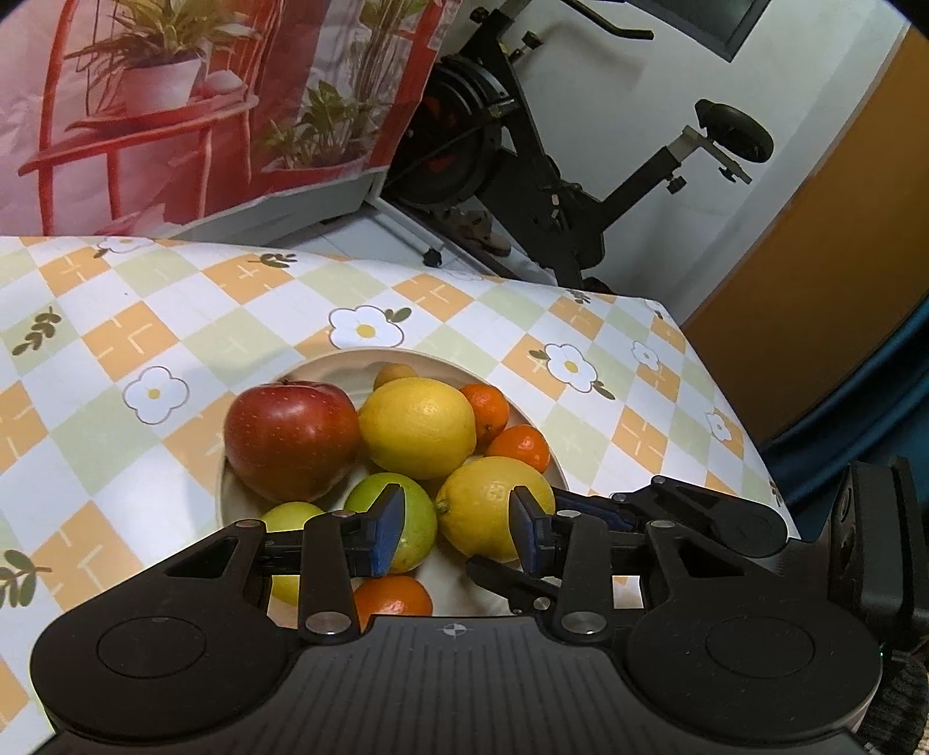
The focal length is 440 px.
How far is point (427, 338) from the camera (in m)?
0.335
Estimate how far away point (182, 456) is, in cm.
20.6
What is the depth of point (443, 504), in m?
0.204
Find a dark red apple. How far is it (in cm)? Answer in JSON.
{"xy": [291, 436], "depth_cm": 17.6}
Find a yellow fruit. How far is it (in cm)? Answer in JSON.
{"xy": [472, 502], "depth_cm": 20.1}
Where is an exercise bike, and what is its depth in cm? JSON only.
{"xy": [450, 158], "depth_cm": 112.5}
